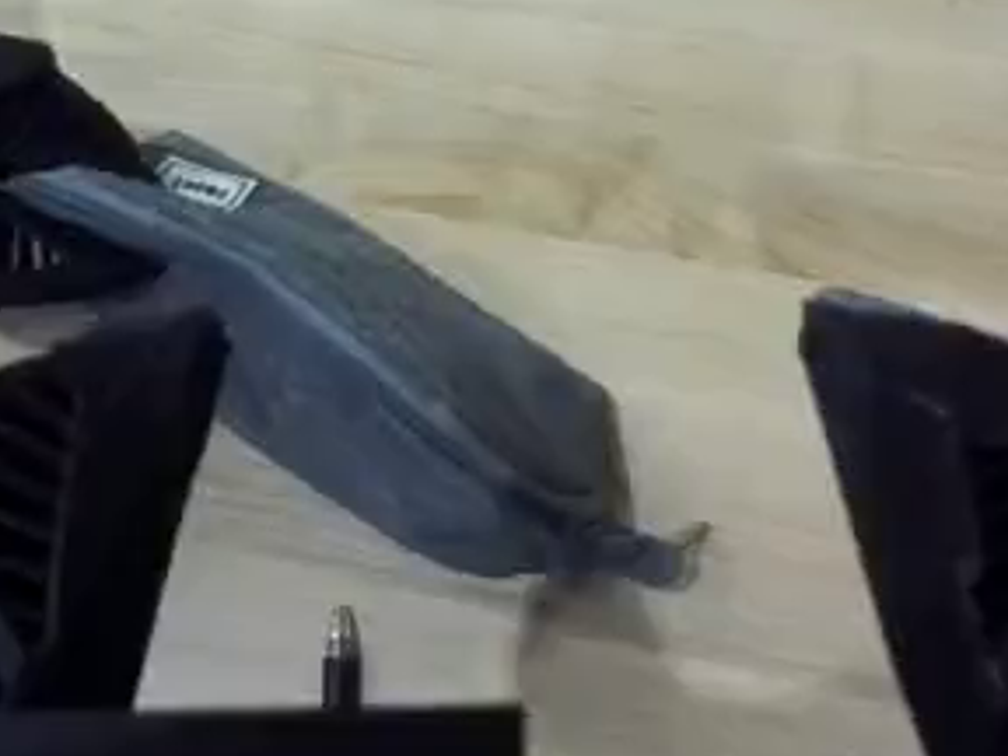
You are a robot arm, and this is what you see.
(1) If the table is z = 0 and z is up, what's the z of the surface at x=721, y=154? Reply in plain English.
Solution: Its height is 0 mm.
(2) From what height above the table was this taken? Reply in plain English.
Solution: The camera is at 449 mm.
